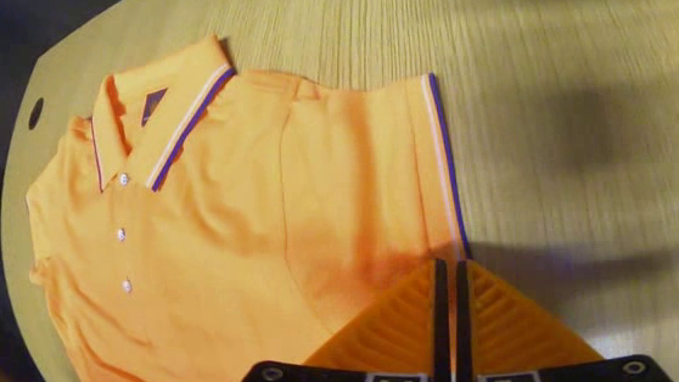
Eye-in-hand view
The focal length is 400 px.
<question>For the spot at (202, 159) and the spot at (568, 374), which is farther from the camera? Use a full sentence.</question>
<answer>Between the spot at (568, 374) and the spot at (202, 159), the one that lies farther from the camera is the spot at (202, 159).</answer>
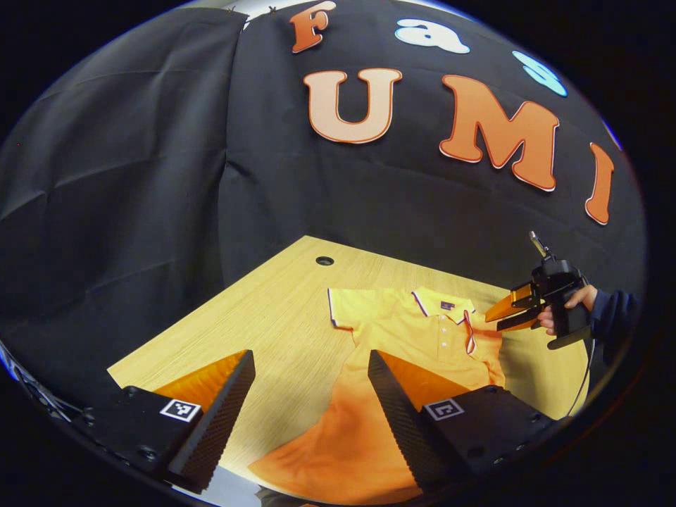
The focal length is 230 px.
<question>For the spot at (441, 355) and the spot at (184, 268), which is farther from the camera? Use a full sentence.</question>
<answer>Between the spot at (184, 268) and the spot at (441, 355), the one that lies farther from the camera is the spot at (184, 268).</answer>
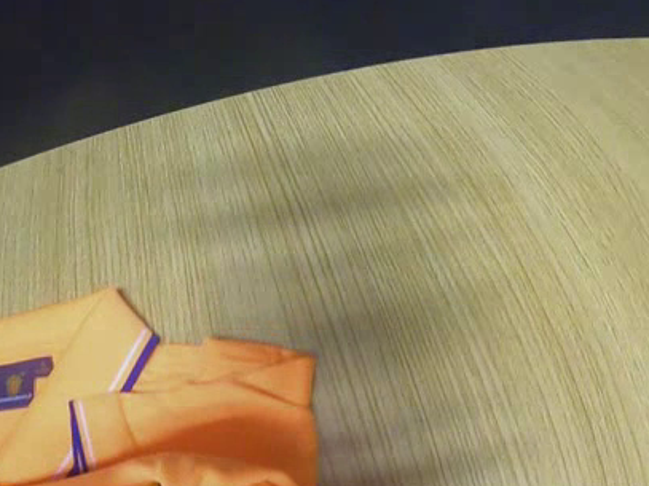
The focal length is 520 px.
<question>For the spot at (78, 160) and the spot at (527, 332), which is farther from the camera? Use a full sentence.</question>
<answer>Between the spot at (527, 332) and the spot at (78, 160), the one that lies farther from the camera is the spot at (78, 160).</answer>
